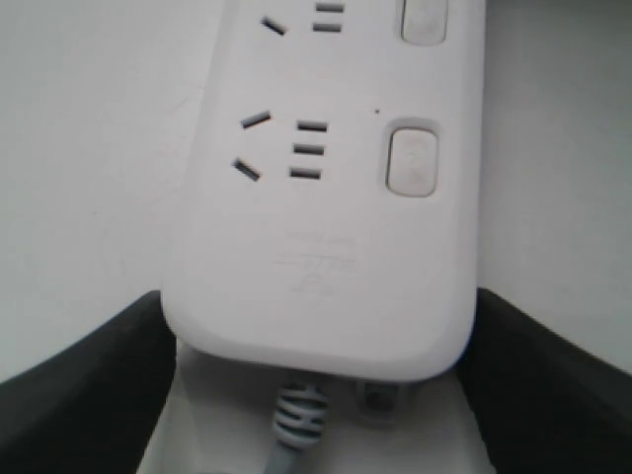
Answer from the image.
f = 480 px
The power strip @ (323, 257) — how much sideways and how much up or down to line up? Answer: Centering the claw on the power strip means moving it 0.0 cm to the right and 2.9 cm up.
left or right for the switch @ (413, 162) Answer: To grasp the switch @ (413, 162), the jaws have to slide right.
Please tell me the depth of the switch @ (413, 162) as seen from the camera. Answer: The distance from the camera to the switch @ (413, 162) comes out to 10.6 cm.
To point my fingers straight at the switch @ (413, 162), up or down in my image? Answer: As shown by the wrist cam, the gripper reaches the switch @ (413, 162) in aim by moving up.
